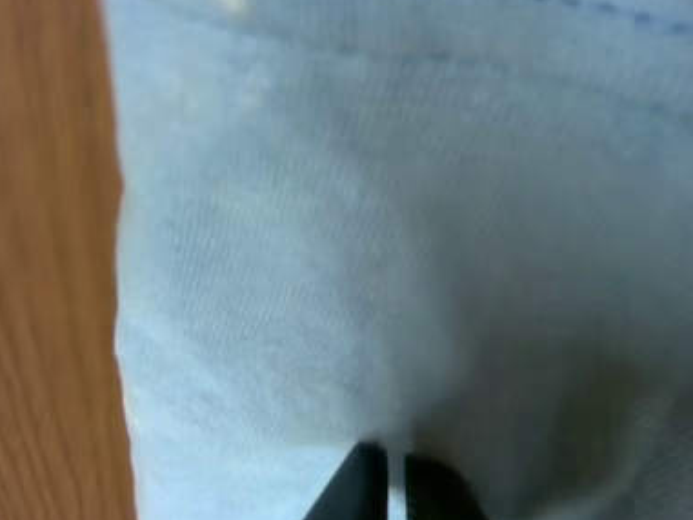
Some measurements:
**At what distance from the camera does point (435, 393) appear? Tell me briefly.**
8.8 centimeters.

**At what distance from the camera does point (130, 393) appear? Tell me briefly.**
12.6 centimeters.

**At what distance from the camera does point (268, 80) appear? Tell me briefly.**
7.4 centimeters.

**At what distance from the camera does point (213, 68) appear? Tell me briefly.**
7.6 centimeters.

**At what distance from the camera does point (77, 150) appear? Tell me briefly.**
9.4 centimeters.

